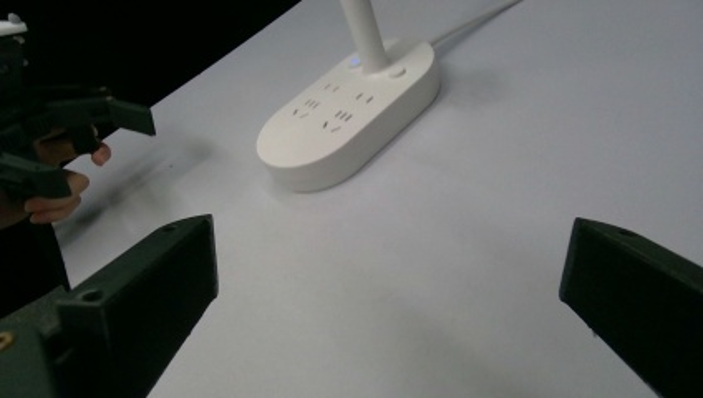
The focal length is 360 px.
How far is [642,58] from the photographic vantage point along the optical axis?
0.25 m

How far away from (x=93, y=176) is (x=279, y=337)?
0.38 meters

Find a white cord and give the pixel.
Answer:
(473, 24)

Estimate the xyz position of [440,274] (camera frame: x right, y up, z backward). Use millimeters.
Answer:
(51, -42, -205)

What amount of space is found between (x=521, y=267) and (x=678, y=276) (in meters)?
0.13

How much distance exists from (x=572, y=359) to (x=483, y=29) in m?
0.31

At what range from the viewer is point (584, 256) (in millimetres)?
84

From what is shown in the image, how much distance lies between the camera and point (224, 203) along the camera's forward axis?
1.039 ft

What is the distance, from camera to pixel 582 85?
258mm

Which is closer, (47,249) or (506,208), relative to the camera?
(506,208)

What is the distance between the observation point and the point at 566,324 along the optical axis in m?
0.17

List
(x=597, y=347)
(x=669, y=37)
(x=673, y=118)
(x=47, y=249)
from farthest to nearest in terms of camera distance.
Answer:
(x=47, y=249) → (x=669, y=37) → (x=673, y=118) → (x=597, y=347)

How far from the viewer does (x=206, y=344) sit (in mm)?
230

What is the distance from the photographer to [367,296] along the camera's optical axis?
212 mm

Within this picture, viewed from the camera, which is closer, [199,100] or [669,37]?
[669,37]

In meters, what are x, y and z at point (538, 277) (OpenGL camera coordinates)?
(0.097, -0.040, -0.185)

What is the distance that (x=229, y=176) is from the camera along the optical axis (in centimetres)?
34.0

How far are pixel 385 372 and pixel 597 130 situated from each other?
198 millimetres
